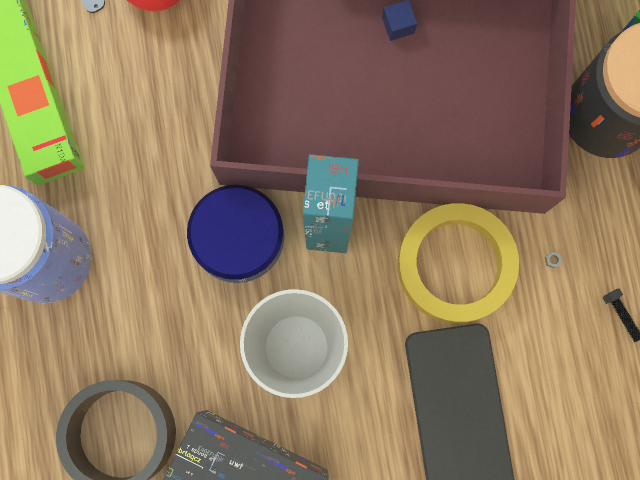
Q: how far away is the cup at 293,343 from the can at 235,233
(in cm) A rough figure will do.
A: They're about 11 cm apart.
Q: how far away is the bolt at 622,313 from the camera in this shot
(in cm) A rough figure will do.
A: I'd estimate 83 cm.
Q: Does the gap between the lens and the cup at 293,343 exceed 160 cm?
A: no
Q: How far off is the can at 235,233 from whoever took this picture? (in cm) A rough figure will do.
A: Close to 82 cm.
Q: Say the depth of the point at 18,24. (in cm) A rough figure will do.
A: It's roughly 85 cm from the lens.
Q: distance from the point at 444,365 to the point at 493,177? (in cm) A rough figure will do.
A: ~18 cm
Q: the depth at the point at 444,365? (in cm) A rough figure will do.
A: 83 cm.
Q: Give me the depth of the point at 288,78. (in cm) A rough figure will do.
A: It's roughly 88 cm from the lens.
